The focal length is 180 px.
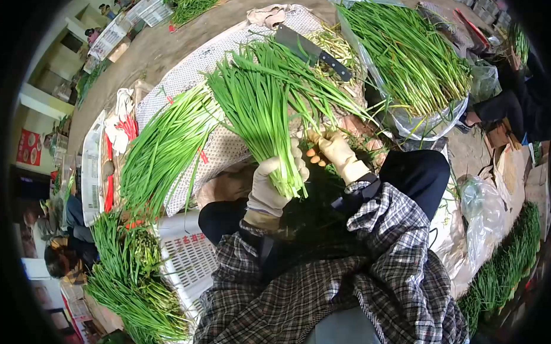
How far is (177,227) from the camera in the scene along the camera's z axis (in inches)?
23.63

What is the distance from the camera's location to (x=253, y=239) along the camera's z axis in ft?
1.12

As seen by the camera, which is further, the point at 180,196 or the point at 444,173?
the point at 180,196

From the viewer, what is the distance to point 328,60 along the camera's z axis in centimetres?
36.7

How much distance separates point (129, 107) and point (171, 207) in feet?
1.62

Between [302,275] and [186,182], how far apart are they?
0.37 meters

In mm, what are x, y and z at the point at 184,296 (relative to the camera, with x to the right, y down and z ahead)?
(-309, 411, 445)

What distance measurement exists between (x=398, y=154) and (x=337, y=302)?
18.25 inches

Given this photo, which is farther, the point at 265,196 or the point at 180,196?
the point at 180,196

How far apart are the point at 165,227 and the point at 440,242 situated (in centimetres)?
122.8

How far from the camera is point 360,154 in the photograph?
682 mm

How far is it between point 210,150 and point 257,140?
0.16 metres

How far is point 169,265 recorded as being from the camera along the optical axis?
47.5 cm

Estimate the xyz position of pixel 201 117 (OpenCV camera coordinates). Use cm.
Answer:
(-19.1, -13.9, 42.8)

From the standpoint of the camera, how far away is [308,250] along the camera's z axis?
15.68 inches

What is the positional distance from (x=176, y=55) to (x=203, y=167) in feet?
4.37

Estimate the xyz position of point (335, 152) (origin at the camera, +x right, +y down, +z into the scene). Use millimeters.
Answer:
(117, -38, 342)

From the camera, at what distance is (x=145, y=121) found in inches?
20.81

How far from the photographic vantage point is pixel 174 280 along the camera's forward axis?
460 mm

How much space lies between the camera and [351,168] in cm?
32.3
